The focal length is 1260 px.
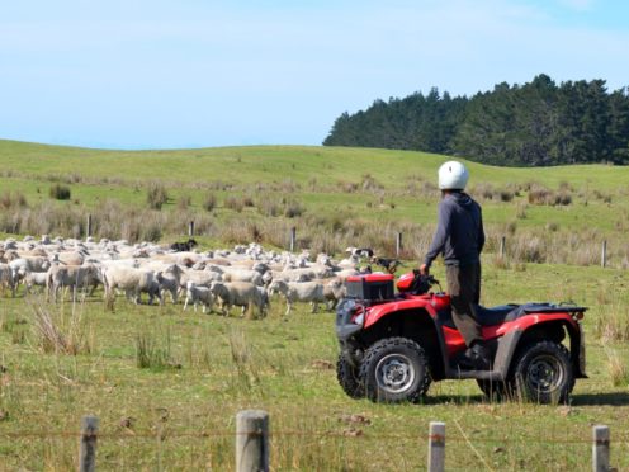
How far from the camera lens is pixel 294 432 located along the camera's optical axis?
931 centimetres

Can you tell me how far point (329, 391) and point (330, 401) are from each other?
29.8 inches

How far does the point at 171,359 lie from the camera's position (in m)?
15.8

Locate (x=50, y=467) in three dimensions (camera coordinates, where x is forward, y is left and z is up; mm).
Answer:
(9105, 1924, -1684)

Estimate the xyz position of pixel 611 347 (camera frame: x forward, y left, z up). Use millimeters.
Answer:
(19828, -4671, -1743)

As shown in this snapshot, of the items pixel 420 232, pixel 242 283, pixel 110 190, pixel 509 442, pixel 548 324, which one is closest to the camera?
pixel 509 442

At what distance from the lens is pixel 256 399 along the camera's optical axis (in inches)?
512

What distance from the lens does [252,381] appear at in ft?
46.5

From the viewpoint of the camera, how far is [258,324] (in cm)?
2291

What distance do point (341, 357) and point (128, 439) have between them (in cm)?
324

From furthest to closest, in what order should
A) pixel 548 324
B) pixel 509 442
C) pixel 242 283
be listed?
pixel 242 283
pixel 548 324
pixel 509 442

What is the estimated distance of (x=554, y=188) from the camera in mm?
78050

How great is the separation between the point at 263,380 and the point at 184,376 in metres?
0.97

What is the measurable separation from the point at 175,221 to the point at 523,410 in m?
32.5

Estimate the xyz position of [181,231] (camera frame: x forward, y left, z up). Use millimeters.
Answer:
(43638, 4612, 154)

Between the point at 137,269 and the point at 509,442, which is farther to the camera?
the point at 137,269

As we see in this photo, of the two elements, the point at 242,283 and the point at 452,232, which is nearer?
the point at 452,232

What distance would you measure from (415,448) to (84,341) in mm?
6682

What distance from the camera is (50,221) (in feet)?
141

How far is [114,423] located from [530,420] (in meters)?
4.04

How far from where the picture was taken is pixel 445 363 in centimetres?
1273

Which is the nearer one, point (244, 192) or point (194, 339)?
point (194, 339)

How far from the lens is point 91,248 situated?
33330 mm
